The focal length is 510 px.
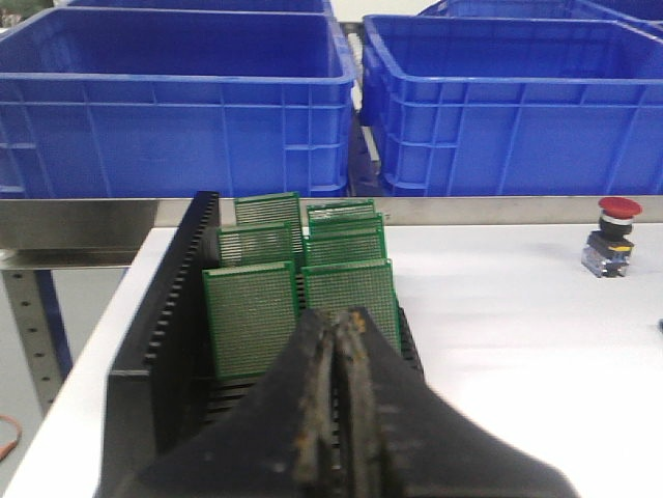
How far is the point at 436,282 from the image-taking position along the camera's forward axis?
510 mm

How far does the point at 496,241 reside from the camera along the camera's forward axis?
59.8 cm

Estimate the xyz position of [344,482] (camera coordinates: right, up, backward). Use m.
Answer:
(0.002, -0.048, -0.096)

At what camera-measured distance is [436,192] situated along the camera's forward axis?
2.060 feet

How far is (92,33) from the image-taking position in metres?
0.776

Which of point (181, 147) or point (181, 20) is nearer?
point (181, 147)

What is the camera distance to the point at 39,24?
698 millimetres

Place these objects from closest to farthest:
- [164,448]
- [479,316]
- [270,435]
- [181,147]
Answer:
[270,435], [164,448], [479,316], [181,147]

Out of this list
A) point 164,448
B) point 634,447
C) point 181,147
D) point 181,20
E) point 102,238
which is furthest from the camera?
point 181,20

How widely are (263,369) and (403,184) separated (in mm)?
336

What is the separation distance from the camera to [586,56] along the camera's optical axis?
85.7 cm

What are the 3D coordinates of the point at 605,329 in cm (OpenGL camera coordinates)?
(23.8, -9.0, -44.6)

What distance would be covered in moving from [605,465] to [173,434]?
26.5cm

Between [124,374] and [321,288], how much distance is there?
0.439 feet

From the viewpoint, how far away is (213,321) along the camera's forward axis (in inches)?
13.55

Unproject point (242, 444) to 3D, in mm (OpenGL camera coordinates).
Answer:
(-11, -27, -63)

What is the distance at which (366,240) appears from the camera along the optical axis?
384 millimetres

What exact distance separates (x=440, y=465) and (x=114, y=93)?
0.542 meters

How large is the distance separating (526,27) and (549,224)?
14.52 inches

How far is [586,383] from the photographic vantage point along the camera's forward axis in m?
0.385

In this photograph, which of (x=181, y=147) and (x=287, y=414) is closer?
(x=287, y=414)

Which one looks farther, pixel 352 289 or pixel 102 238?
pixel 102 238

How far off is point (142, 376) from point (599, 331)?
0.379 meters
